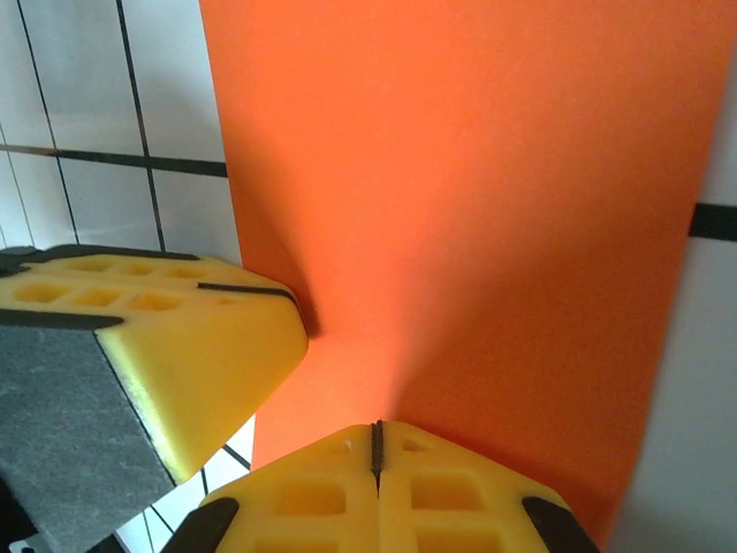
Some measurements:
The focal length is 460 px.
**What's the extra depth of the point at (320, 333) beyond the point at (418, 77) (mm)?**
36 millimeters.

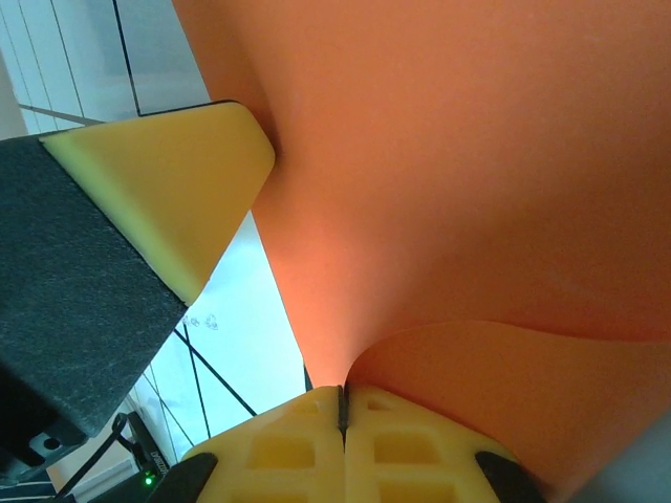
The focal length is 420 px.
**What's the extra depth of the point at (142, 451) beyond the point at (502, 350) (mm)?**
352 millimeters.

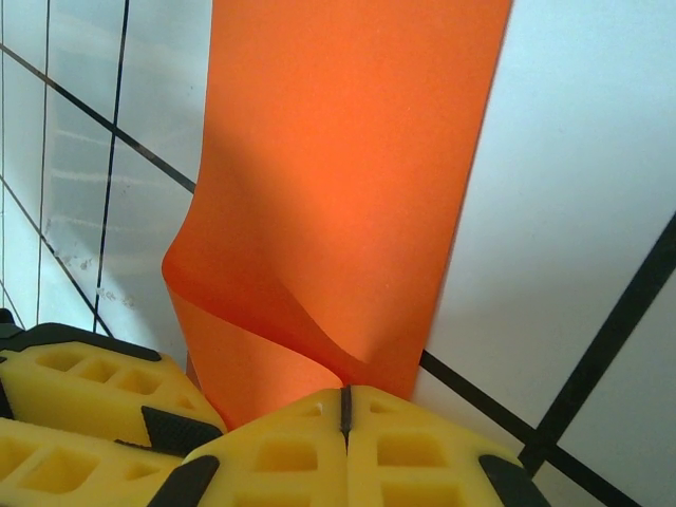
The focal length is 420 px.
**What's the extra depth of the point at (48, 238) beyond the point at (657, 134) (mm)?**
206 millimeters.

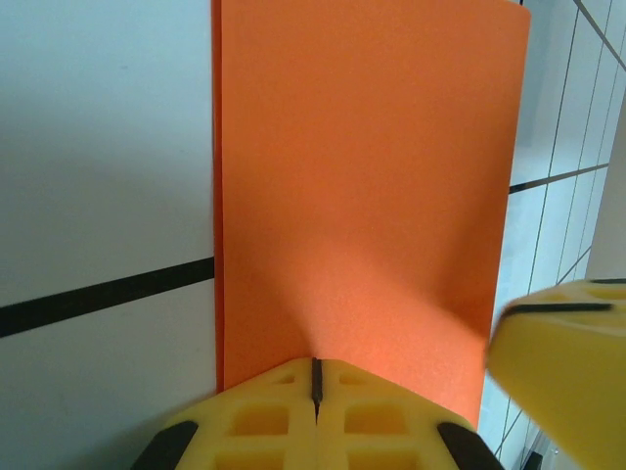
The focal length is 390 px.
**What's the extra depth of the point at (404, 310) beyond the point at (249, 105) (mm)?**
53 millimeters.

